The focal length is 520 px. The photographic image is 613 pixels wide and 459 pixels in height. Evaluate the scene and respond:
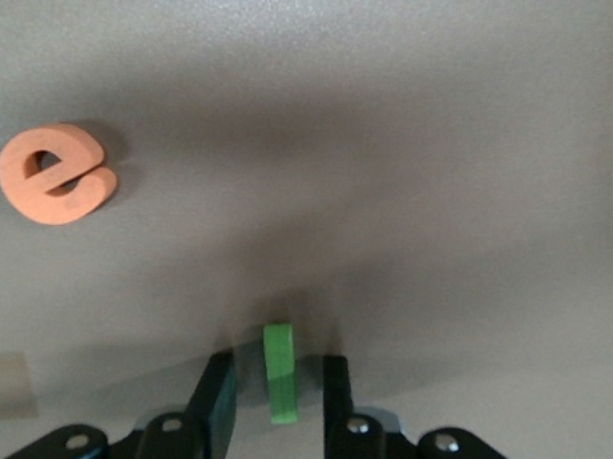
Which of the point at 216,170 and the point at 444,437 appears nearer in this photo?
the point at 444,437

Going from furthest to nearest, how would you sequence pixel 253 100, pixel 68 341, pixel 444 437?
pixel 68 341 → pixel 253 100 → pixel 444 437

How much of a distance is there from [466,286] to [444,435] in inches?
2.03

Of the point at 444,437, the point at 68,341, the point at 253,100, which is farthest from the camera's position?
the point at 68,341

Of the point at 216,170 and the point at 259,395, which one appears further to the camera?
the point at 259,395

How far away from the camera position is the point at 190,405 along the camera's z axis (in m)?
0.13

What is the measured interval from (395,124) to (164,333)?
0.09m

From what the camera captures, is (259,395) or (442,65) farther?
(259,395)

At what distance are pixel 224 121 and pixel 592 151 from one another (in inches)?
3.98

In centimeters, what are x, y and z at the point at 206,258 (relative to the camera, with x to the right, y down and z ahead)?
(-2.8, 0.8, 14.7)

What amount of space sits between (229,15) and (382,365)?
0.361 feet

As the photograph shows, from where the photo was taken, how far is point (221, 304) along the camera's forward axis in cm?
15.2

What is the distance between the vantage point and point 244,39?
0.417 feet

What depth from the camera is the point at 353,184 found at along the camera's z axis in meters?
0.14

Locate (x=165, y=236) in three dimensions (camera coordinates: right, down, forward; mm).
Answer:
(-39, 2, 144)

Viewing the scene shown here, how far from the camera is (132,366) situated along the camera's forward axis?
158 millimetres

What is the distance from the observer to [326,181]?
0.460ft

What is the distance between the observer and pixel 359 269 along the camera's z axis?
150 mm

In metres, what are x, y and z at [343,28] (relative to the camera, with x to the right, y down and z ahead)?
(0.009, -0.051, 0.127)

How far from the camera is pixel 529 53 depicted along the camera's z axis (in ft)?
0.43

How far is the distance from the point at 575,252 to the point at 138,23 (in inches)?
5.35

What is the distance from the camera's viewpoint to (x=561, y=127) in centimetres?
13.7

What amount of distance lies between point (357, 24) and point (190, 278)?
83mm
